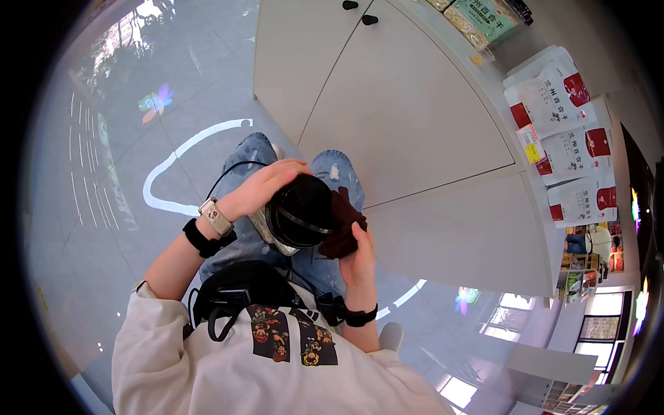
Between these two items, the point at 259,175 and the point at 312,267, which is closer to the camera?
the point at 259,175

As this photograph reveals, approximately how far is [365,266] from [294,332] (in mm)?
144

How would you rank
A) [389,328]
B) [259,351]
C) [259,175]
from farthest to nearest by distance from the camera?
1. [389,328]
2. [259,175]
3. [259,351]

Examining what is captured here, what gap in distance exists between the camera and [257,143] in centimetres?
47.6

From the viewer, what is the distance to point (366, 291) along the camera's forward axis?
0.328 m

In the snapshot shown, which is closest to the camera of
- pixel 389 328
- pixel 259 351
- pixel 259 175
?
pixel 259 351

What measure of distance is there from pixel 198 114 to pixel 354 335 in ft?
3.732

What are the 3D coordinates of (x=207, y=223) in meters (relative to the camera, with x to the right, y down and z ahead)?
(-0.188, 0.014, 0.239)

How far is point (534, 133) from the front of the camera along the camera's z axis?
0.844ft

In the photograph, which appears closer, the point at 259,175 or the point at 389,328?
the point at 259,175

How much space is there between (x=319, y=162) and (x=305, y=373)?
442mm

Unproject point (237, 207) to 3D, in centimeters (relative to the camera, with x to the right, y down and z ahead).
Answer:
(-14.7, -0.7, 25.7)

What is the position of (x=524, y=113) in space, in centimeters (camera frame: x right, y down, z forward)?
(34.7, -19.4, 27.4)

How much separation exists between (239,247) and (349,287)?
0.235 meters

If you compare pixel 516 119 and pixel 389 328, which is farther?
pixel 389 328

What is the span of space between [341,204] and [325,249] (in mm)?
74

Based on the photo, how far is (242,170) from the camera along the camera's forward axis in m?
0.436

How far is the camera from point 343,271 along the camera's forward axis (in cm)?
34.6

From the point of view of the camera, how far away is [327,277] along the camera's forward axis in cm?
43.5

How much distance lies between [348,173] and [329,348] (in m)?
0.389

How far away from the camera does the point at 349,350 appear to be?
0.251 meters

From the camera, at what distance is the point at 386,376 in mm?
228

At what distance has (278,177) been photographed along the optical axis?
26.4cm
